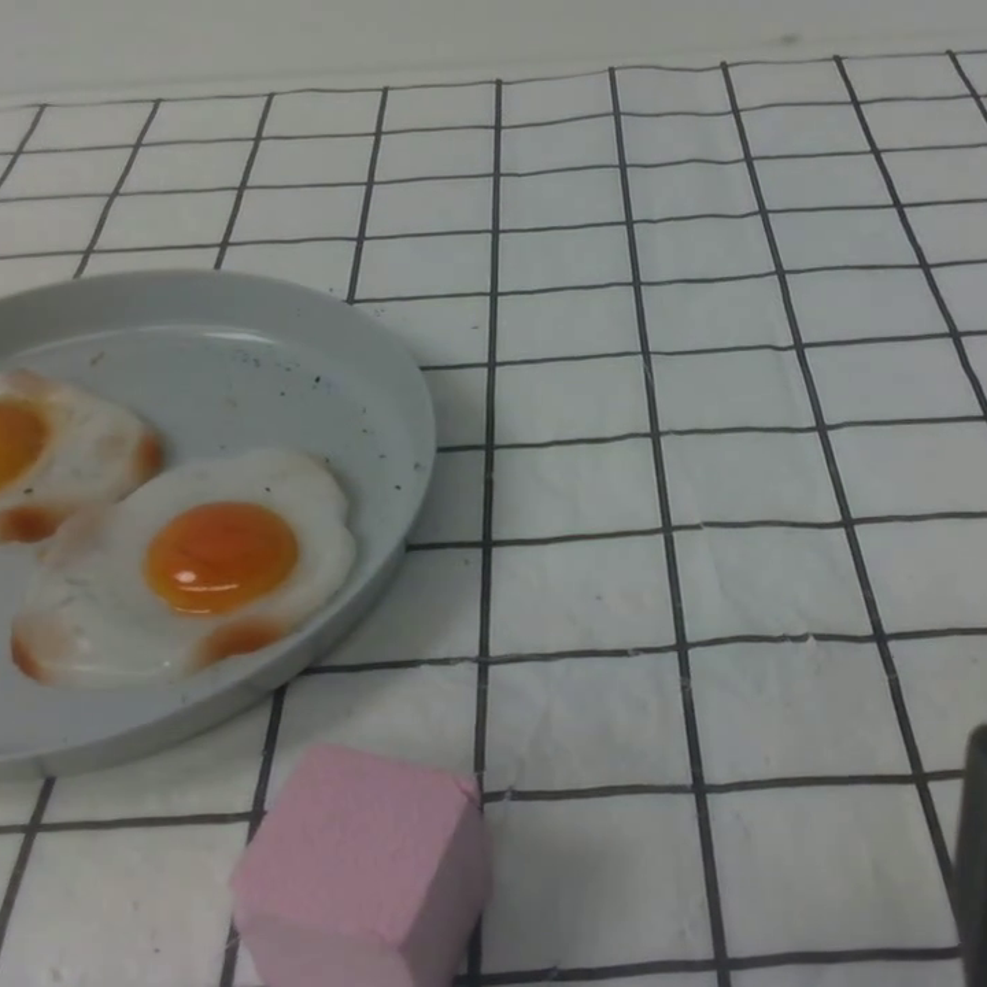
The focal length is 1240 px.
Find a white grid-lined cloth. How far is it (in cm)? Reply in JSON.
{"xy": [925, 344], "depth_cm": 38.3}
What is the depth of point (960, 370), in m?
0.373
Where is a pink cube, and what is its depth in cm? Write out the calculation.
Pixel: (359, 882)
Edges: (237, 866), (490, 866)
Size in the image = 490 - 237 = 253 px
True size: about 4.8 cm
Distance = focal length * true size / size in the image = 1240 * 4.8 / 253 = 23.5 cm
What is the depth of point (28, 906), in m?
0.257
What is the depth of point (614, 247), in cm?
42.9
